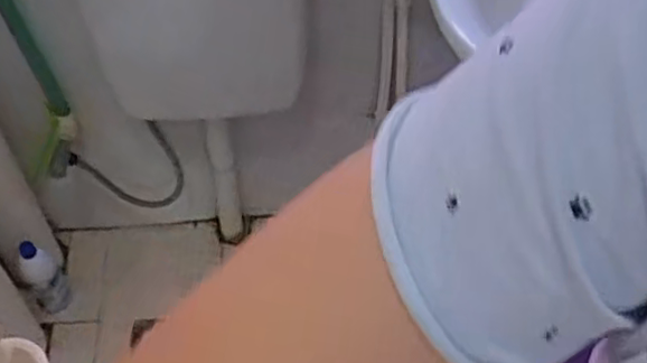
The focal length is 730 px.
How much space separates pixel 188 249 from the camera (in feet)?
5.128

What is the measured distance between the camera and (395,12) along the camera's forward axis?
1.155 metres

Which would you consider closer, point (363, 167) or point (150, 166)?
point (363, 167)

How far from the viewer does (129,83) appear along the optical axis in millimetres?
1153

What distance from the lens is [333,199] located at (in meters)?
0.250

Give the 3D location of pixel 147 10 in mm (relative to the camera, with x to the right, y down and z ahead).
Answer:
(-255, -247, 1040)

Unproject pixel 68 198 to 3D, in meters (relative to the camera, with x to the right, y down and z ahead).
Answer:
(-0.499, 0.034, 1.418)

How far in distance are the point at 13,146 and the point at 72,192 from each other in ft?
0.528

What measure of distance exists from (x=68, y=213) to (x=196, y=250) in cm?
27.7

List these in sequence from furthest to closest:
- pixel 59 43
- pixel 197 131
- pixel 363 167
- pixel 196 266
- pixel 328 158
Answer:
pixel 196 266 > pixel 328 158 > pixel 197 131 > pixel 59 43 > pixel 363 167

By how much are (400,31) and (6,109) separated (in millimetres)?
676

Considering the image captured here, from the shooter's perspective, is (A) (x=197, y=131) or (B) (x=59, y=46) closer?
(B) (x=59, y=46)

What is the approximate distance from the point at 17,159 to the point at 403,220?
4.136 ft

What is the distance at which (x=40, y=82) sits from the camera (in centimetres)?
119.5

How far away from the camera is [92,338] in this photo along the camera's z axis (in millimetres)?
1444

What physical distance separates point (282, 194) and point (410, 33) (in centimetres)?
45.5

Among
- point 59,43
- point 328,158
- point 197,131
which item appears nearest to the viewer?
point 59,43

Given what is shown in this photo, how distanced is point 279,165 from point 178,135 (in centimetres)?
21.7

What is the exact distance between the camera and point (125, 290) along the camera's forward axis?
159.0 cm

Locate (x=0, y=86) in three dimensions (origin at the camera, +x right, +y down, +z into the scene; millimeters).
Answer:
(-533, -156, 1189)

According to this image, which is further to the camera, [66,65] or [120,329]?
[120,329]

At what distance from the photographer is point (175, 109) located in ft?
3.943

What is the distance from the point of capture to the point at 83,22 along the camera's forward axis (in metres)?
1.067
